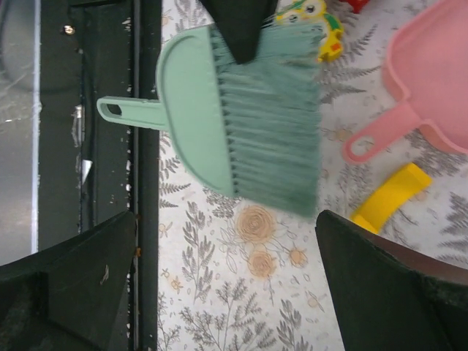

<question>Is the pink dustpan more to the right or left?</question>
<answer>right</answer>
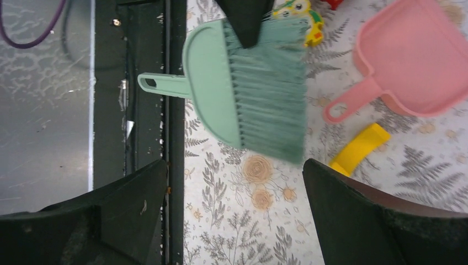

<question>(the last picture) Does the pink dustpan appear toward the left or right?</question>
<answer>right</answer>
